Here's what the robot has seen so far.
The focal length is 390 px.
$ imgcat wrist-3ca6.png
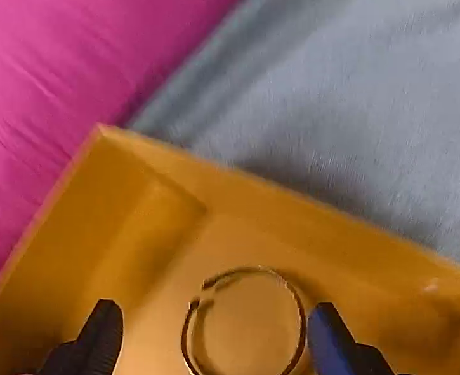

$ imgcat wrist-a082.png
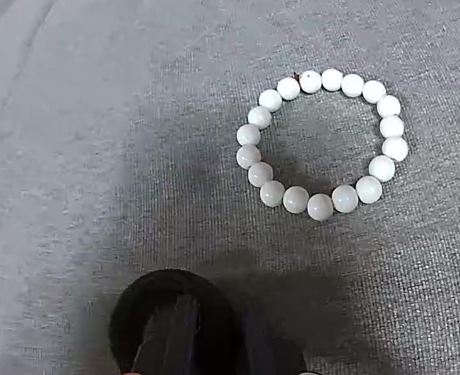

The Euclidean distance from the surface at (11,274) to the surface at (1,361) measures 0.04 m.
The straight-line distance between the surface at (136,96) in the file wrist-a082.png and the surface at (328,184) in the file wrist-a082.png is 0.11 m.
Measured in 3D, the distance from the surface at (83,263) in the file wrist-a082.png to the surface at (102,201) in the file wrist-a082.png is 0.03 m.
